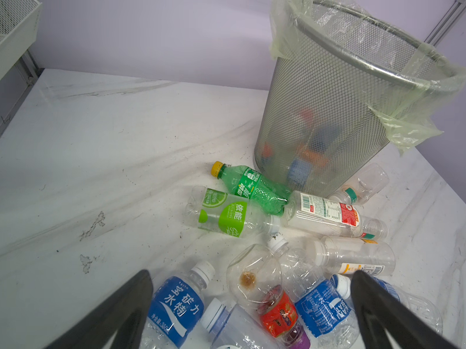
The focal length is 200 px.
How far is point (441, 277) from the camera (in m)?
0.414
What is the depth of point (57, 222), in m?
0.302
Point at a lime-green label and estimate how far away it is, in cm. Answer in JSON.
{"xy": [214, 198], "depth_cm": 32.7}
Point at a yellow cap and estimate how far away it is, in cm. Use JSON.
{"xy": [216, 167], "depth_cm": 38.6}
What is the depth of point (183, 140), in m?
0.458
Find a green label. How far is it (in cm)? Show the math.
Location: (232, 217)
Endpoints: (229, 234), (234, 202)
Span in the image = √((234 − 229)² + (234 − 202)²) = 32 px
Actual span ≈ 5.1 cm
Distance from the camera = focal length × actual span ÷ span in the image = 200 × 5.1 ÷ 32 = 31.9 cm
